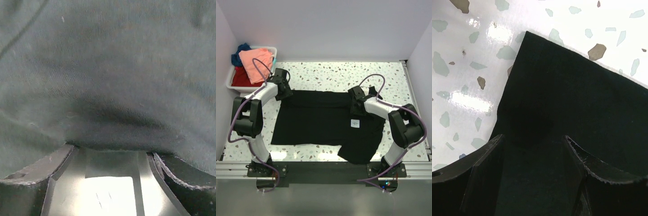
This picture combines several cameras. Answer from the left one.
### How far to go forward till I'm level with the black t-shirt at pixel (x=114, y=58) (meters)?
0.017 m

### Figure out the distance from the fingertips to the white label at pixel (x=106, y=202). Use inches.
2.6 in

